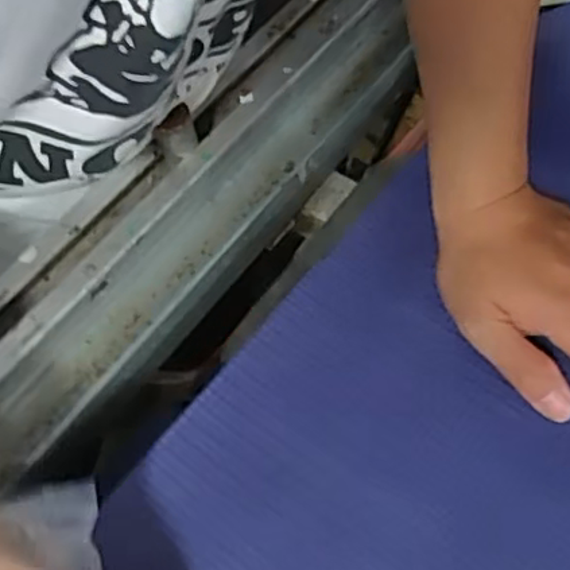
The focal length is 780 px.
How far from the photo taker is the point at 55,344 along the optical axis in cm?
45.9

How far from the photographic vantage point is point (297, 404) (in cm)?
43.0

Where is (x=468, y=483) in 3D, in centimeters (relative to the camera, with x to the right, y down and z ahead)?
(9.3, 10.0, 39.9)

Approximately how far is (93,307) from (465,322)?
216mm

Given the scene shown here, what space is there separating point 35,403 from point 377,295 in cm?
20.3

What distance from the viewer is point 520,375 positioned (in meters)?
0.400

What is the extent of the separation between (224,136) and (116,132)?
0.405 ft

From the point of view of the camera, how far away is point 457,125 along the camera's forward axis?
40.7 centimetres

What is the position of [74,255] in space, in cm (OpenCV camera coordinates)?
(-13.1, -2.0, 49.2)

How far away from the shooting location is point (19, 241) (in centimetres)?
53.3

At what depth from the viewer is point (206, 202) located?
19.73 inches

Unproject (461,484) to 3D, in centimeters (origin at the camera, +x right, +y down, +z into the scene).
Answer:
(9.0, 10.0, 40.0)

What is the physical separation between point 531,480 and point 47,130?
29.6 cm

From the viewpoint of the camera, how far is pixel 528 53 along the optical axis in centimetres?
38.8

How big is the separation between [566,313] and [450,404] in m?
0.078

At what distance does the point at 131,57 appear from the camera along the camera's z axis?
34.0cm

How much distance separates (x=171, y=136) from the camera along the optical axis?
0.471 m

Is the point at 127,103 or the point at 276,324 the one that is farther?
the point at 276,324

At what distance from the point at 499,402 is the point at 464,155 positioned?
132mm
